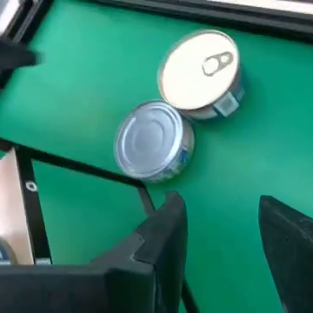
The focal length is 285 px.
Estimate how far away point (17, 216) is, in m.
0.176
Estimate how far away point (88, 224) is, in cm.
34.5
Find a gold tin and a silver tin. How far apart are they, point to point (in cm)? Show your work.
Gold tin: pixel (201, 68), depth ≈ 28.4 cm
Silver tin: pixel (152, 139), depth ≈ 29.7 cm
Offset across the image ≈ 8.7 cm
Depth offset = 29.7 - 28.4 = 1.3 cm
Total distance = √(offset across the image² + depth offset²) = √(8.7² + 1.3²) = 8.8 cm
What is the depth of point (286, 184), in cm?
25.5
